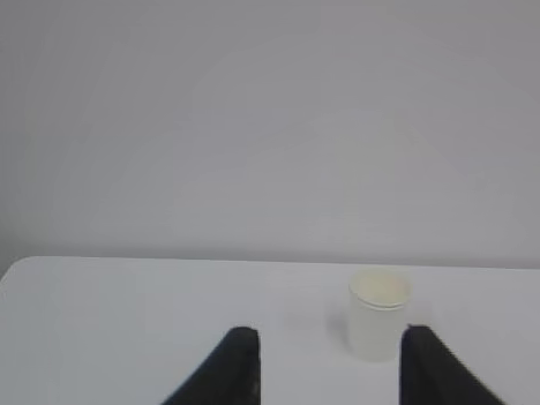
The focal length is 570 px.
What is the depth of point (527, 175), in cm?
75.8
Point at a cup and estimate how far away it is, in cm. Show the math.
Pixel: (379, 290)
Edges: (376, 360), (381, 269)
Size in the image = √((381 − 376)² + (360 − 269)²) = 91 px
True size ≈ 9.9 cm
Distance = focal length × true size ÷ size in the image = 570 × 9.9 ÷ 91 = 62.0 cm
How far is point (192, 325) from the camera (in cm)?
63.5
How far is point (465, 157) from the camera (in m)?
0.74
